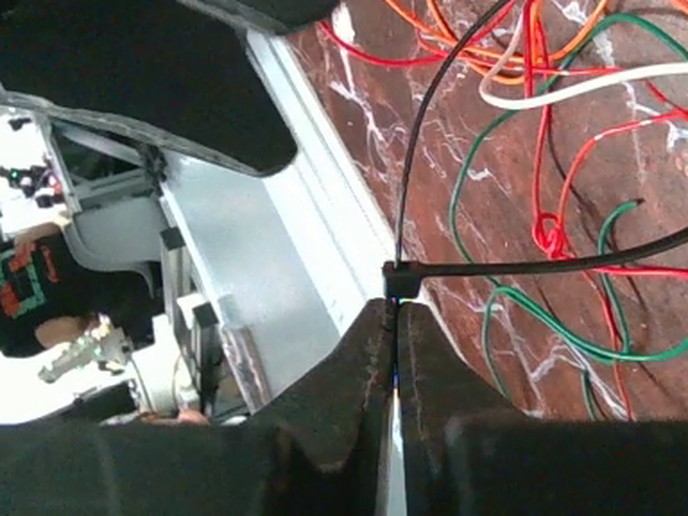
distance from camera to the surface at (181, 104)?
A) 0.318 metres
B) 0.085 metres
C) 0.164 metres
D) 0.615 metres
C
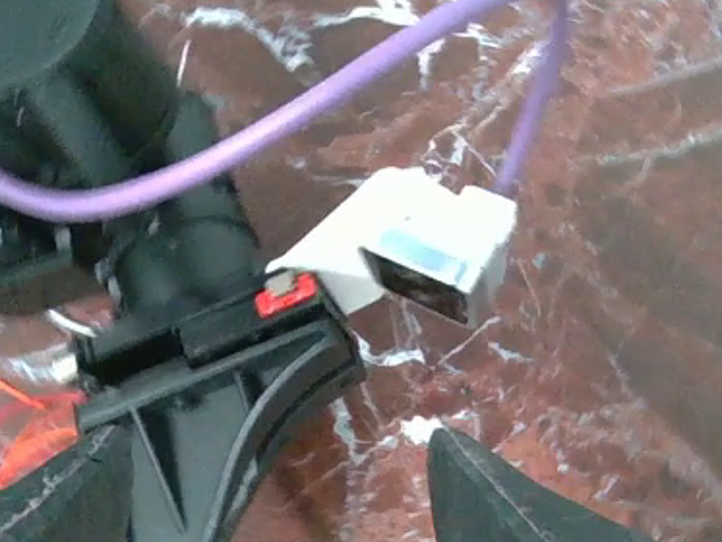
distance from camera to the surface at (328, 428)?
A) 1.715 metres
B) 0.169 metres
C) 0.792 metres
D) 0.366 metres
D
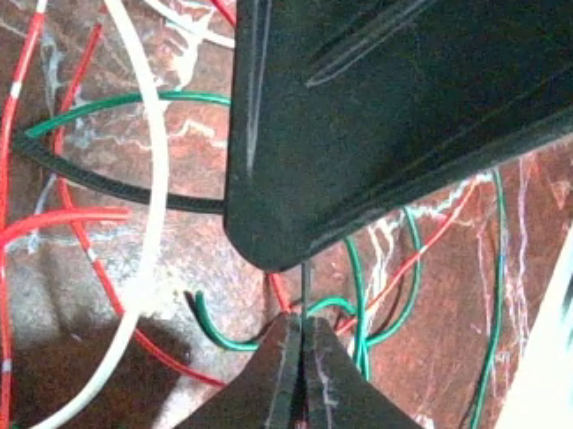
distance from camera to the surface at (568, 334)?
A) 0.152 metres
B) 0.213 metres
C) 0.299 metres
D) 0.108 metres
C
